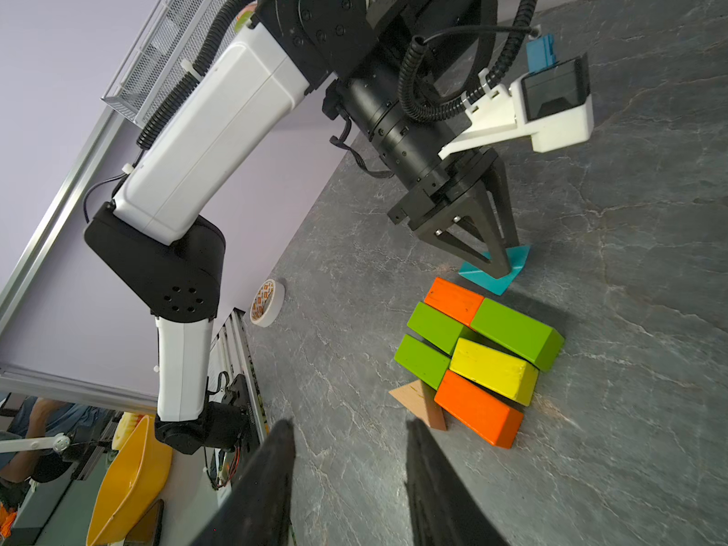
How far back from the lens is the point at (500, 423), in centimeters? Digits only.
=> 24.0
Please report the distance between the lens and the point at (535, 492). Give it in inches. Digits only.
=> 9.3
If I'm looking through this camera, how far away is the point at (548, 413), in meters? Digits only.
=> 0.248
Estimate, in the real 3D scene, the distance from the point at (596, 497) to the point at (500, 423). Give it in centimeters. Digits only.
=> 6.4
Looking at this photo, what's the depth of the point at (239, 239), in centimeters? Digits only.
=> 69.9
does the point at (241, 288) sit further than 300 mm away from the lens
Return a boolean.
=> True
